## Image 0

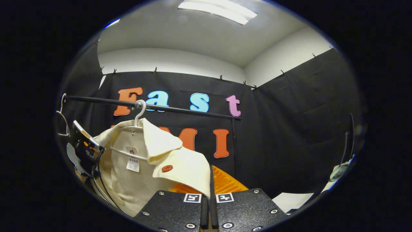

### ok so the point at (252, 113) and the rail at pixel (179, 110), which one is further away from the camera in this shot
The point at (252, 113).

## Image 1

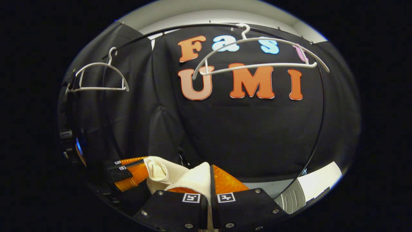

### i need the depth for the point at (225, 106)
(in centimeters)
80 cm.

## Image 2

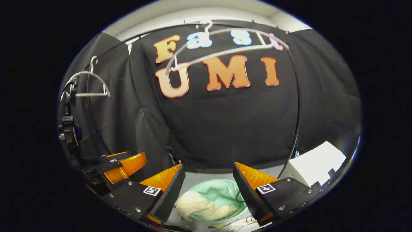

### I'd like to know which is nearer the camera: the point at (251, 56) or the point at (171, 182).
The point at (171, 182).

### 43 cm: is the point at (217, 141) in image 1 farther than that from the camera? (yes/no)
Yes.

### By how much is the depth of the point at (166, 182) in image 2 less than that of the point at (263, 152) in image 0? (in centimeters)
98 cm.

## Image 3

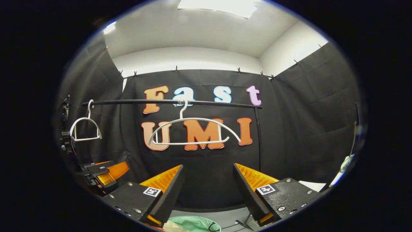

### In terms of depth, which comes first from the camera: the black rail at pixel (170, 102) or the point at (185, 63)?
The black rail at pixel (170, 102).

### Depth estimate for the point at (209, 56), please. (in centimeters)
197 cm.

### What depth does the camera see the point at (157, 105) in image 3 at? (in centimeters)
96 cm.

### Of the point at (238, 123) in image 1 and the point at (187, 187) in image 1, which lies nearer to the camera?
The point at (187, 187) in image 1.

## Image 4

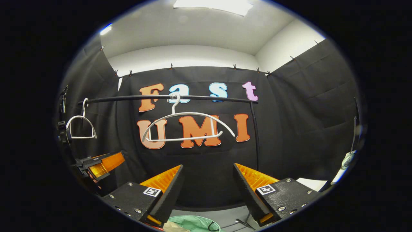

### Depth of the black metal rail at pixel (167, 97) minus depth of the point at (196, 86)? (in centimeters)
-69 cm.

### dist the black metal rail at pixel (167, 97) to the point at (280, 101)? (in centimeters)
136 cm.

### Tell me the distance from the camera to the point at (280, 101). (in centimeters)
110 cm.

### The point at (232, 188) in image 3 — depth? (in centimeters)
81 cm.

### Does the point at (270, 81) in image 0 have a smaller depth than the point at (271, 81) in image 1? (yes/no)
No.

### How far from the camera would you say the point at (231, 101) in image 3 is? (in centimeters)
107 cm.

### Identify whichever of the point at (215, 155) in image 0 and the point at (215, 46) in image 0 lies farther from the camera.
The point at (215, 46) in image 0.

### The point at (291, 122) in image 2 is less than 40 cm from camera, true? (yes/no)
No.

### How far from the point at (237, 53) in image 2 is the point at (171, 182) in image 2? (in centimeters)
95 cm.

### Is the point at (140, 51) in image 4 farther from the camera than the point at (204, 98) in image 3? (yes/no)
Yes.

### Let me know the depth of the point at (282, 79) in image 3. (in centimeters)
111 cm.

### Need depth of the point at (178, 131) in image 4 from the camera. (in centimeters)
95 cm.

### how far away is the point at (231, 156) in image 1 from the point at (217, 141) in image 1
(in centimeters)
22 cm.

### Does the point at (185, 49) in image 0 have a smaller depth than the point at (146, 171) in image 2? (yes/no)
No.

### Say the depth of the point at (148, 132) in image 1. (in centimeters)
82 cm.

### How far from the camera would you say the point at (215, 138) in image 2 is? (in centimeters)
93 cm.

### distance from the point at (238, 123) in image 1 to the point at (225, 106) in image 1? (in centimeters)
18 cm.

